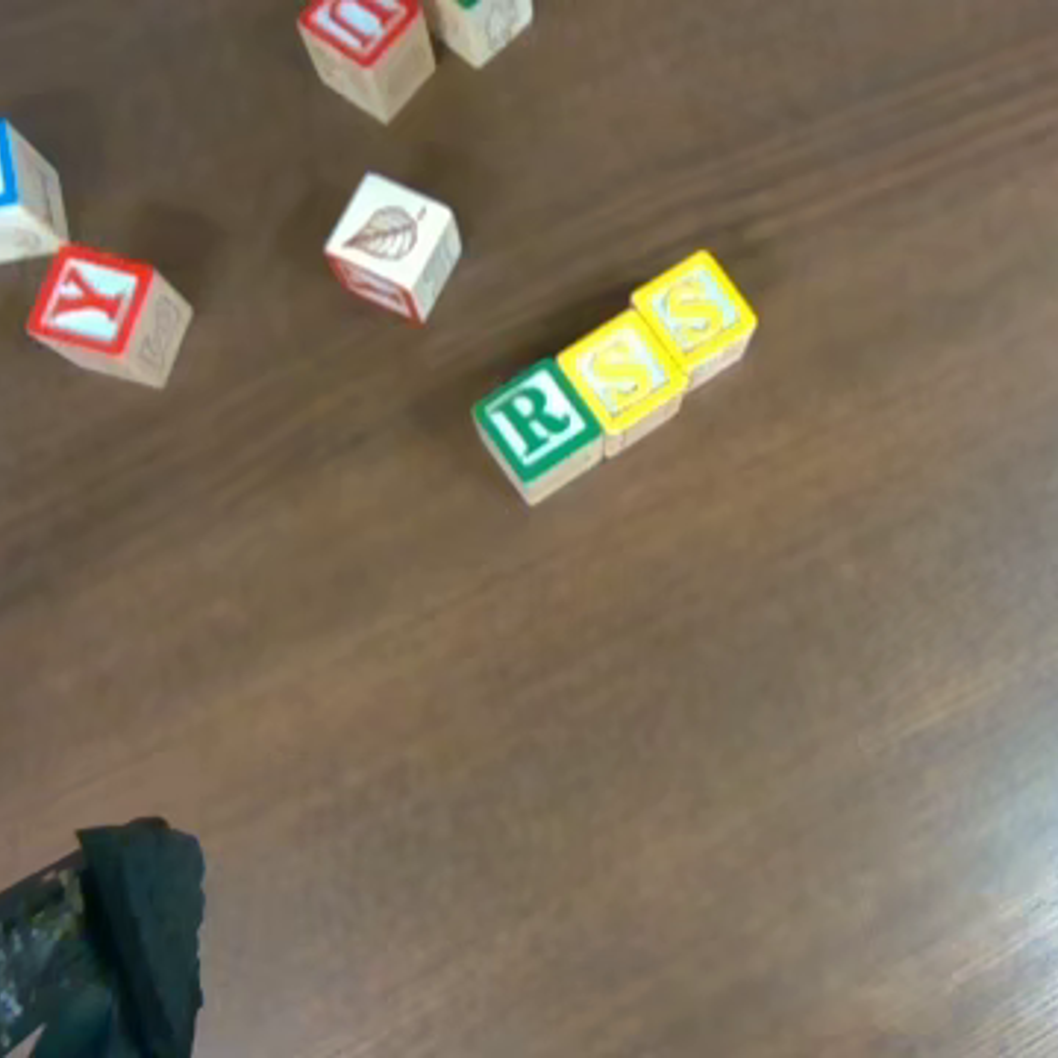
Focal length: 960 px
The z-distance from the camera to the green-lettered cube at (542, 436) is 29.2 centimeters.
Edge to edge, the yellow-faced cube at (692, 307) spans 3.0 centimeters.
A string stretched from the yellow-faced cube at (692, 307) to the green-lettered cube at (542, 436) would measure 6.3 centimeters.
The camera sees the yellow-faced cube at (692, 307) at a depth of 30.2 centimeters.
